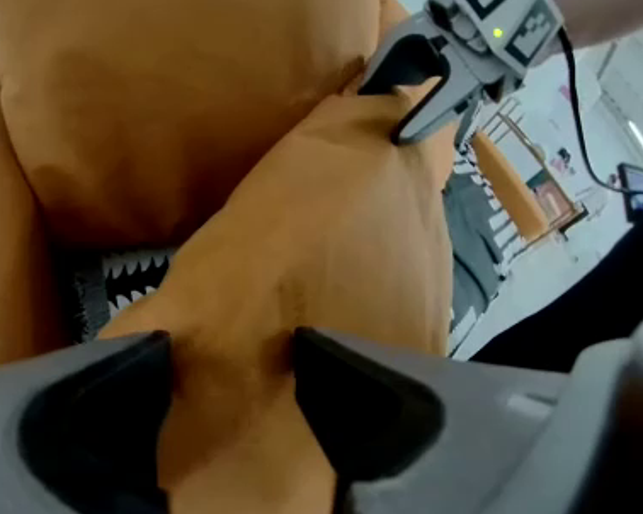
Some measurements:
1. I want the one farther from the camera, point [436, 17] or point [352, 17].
It's point [352, 17].
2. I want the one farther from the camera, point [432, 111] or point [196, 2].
It's point [432, 111].
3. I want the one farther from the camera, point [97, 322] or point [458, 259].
It's point [458, 259].
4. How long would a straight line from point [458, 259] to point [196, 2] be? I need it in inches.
About 29.1 in, straight-line.
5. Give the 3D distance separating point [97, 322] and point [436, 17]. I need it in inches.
Somewhere around 17.8 in.
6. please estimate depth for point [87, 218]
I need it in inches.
About 5.9 in.
